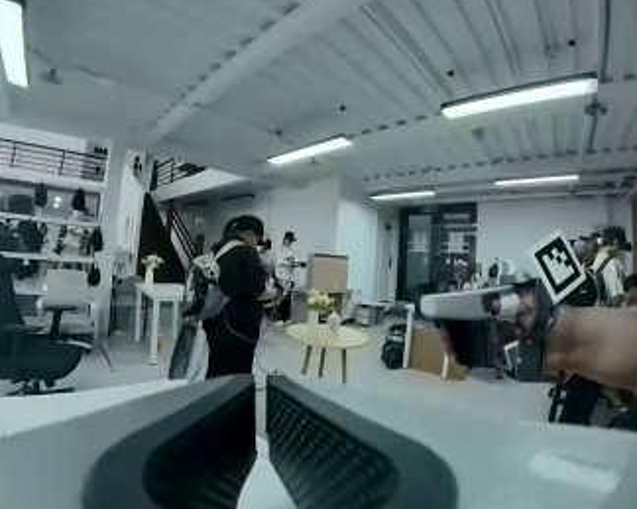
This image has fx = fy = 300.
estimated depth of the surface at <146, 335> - 341.1 centimetres
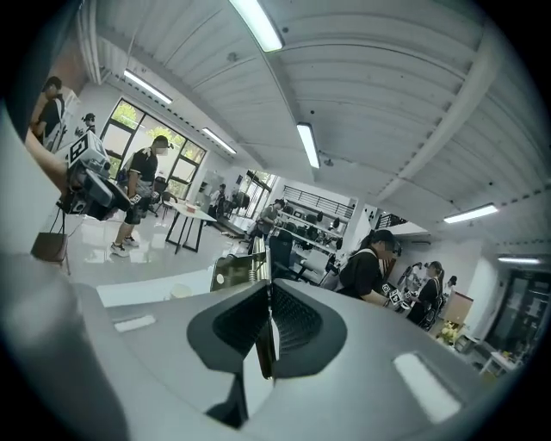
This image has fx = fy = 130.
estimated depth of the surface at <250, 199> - 519.4 centimetres
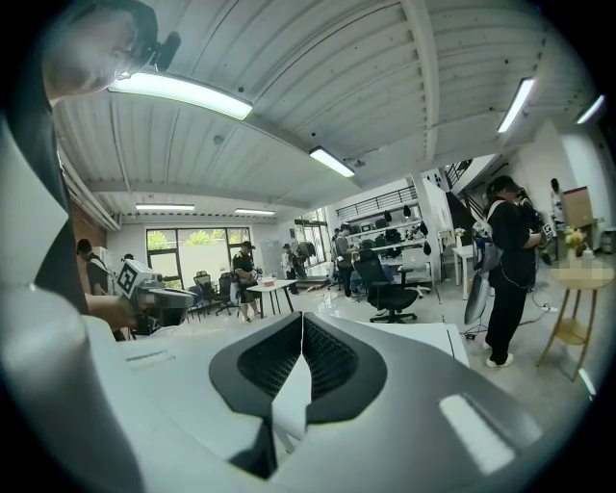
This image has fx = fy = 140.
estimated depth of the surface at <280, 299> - 369.4 centimetres
